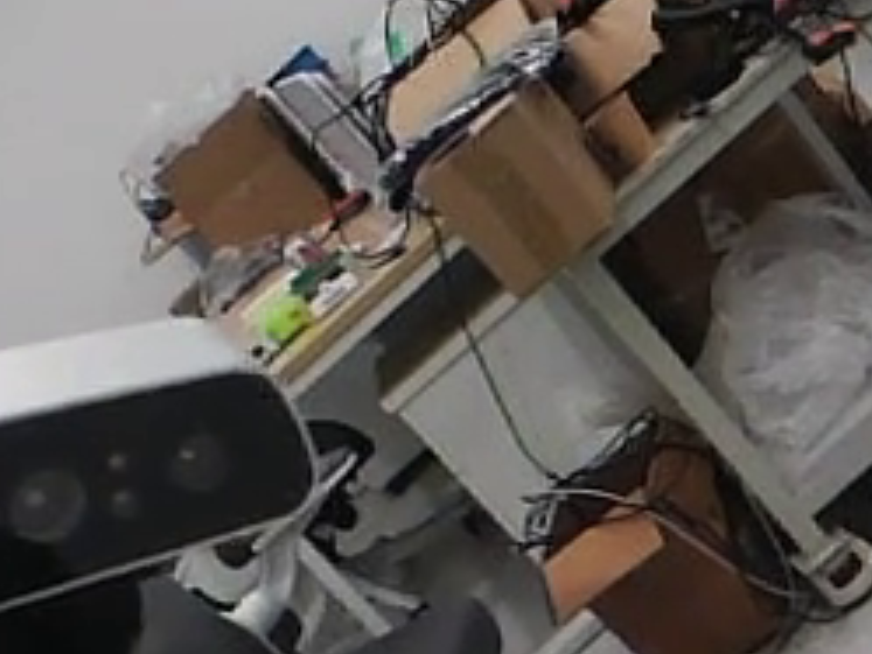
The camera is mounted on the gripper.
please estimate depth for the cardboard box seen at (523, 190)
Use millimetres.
2345 millimetres or so.
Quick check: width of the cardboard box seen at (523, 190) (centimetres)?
Close to 20.7 centimetres.
